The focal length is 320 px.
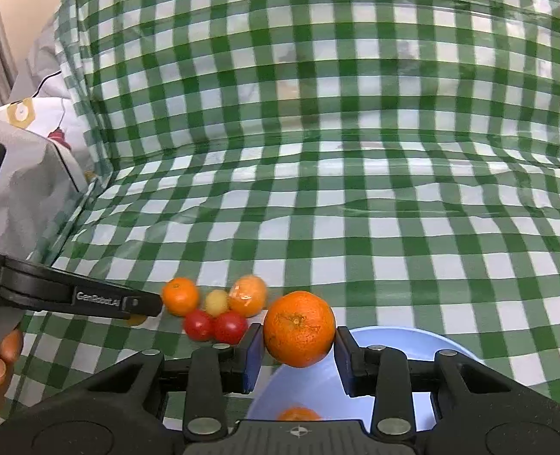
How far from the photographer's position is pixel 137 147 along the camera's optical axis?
0.532 meters

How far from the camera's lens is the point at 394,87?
0.432 m

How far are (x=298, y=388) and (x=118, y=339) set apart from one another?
0.630 feet

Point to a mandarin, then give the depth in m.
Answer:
(300, 328), 0.129 m

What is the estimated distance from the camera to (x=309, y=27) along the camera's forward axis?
403 mm

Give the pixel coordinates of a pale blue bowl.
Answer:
[388, 339]

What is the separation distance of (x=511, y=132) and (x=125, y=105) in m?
0.659

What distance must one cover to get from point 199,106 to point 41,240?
32.3 cm

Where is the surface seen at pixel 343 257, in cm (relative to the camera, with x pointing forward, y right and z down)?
(32.1, 6.4, 3.0)

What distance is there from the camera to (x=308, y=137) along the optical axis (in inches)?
19.65

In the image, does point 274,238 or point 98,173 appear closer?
point 274,238

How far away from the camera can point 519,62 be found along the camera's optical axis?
353 millimetres

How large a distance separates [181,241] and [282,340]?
0.276 m

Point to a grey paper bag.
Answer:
(31,174)

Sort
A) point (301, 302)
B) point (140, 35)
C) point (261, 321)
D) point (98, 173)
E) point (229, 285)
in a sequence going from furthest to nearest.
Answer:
point (98, 173) > point (140, 35) > point (229, 285) > point (261, 321) > point (301, 302)

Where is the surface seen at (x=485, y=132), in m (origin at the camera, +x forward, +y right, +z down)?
(0.437, 0.335, -0.165)

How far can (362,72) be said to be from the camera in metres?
0.430

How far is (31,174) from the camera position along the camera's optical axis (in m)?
0.370

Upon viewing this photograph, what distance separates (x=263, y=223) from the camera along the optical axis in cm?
37.4

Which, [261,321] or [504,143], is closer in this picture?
[261,321]
